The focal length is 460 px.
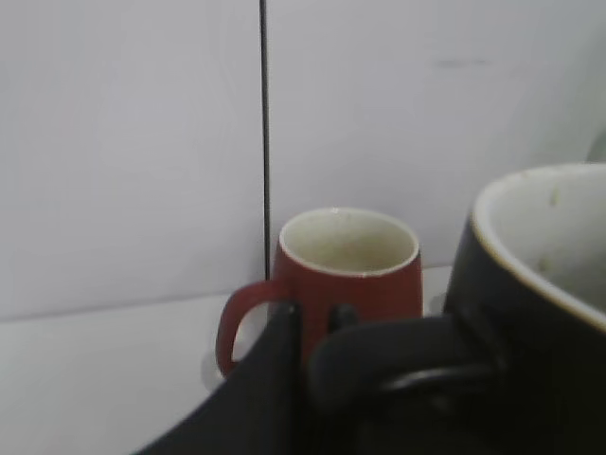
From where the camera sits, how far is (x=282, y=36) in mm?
292

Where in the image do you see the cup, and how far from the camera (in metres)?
(541, 312), 0.065 metres

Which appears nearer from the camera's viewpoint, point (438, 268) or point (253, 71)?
point (253, 71)

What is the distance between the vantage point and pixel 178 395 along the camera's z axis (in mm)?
265

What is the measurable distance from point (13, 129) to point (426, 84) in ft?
0.868

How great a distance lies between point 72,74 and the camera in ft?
0.895

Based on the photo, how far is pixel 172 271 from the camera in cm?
34.0

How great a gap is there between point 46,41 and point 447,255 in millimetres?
325

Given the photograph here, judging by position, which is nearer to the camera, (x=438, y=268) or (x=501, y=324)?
(x=501, y=324)

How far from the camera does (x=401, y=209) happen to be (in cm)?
36.6

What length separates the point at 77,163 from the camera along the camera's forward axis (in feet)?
0.962

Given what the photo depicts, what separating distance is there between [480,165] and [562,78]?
8.6cm

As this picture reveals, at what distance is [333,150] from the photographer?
331 millimetres

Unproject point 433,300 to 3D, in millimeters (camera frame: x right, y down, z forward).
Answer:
(98, 68, 353)

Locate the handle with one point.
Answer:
(407, 365)

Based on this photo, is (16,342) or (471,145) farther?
(471,145)

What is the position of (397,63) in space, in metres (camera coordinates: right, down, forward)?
(0.063, -0.100, 0.316)

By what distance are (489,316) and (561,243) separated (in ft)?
0.199

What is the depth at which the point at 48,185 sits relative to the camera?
0.295 meters
